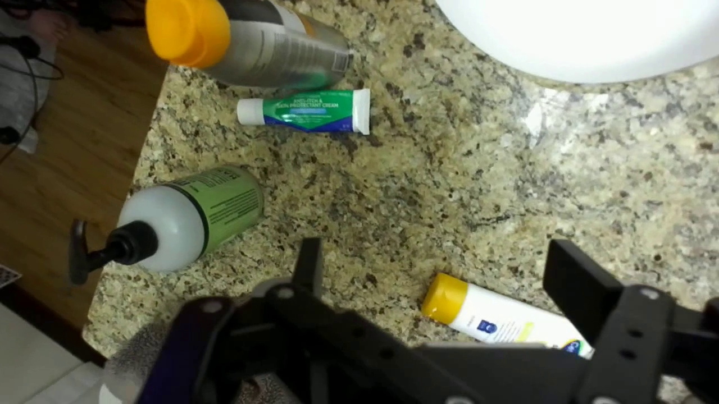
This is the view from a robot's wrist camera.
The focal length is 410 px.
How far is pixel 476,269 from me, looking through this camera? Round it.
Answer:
around 14 inches
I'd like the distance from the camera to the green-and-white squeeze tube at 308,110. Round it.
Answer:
around 14 inches
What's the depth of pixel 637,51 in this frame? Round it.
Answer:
around 12 inches
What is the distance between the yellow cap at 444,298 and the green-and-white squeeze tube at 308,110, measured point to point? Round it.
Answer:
around 8 inches
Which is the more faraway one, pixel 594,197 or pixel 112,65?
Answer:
pixel 112,65
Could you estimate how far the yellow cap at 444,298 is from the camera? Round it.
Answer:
around 14 inches
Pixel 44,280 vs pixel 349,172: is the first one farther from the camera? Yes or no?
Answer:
yes
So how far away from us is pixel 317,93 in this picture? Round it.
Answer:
around 14 inches
